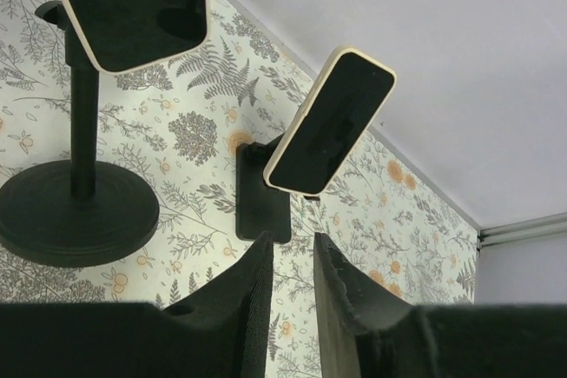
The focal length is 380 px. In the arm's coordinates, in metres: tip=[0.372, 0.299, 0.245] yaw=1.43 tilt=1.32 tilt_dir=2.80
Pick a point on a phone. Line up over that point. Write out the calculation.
Phone: pixel (355, 82)
Where the gripper would land: (132, 297)
Gap right in the image ≈ 0.119 m
Gap up in the image ≈ 0.178 m
Image right, in the arm's axes = (cos(yaw), sin(yaw)) = (cos(1.43), sin(1.43)) = (0.140, 0.990)
Image up, in the arm's axes = (-sin(yaw), cos(yaw)) = (-0.990, 0.140)
Move = gap right × image right + gap up × image up = 0.119 × (0.140, 0.990) + 0.178 × (-0.990, 0.140) = (-0.160, 0.143) m
Target = tip + move = (0.372, 0.299) + (-0.160, 0.143) = (0.212, 0.442) m
Length of the move = √((-0.160)² + 0.143²) = 0.215 m
Lined up already (within 0.02 m)? 0.215 ≥ 0.02, so no
